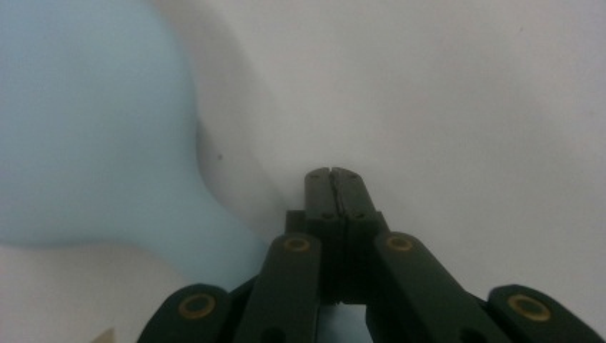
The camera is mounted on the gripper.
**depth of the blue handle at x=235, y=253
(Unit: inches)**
3.5 in

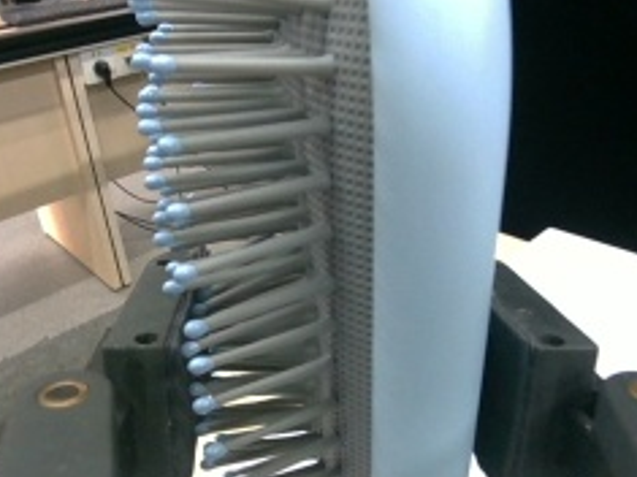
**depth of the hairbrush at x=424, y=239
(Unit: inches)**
2.6 in

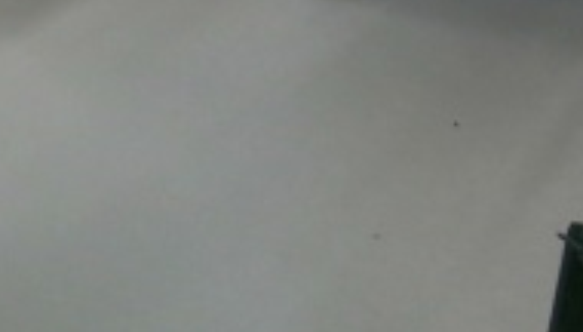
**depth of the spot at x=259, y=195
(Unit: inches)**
7.3 in

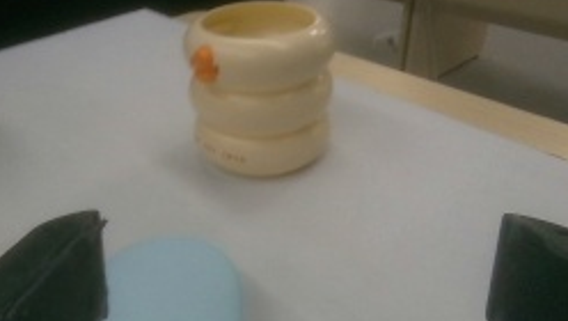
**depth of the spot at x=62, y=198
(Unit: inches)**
13.3 in

